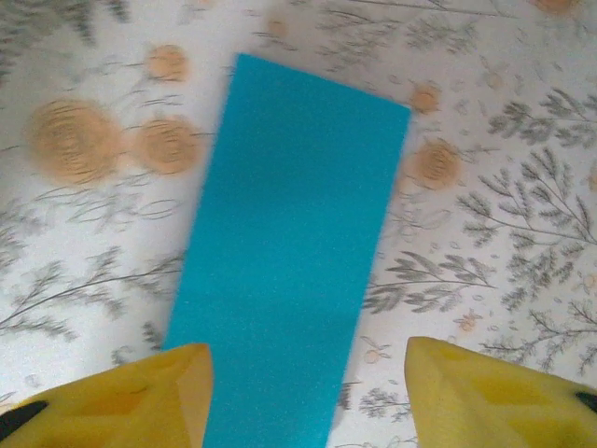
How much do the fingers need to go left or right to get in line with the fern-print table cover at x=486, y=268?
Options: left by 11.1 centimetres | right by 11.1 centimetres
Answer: right by 11.1 centimetres
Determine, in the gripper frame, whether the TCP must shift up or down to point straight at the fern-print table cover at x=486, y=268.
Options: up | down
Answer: down
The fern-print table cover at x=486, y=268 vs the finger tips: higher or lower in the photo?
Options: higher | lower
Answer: higher
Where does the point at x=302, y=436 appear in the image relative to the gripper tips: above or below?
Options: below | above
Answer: below
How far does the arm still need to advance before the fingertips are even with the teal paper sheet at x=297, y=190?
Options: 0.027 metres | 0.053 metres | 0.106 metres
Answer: 0.106 metres
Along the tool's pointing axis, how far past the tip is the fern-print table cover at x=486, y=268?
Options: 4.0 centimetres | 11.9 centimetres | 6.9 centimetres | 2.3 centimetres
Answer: 11.9 centimetres
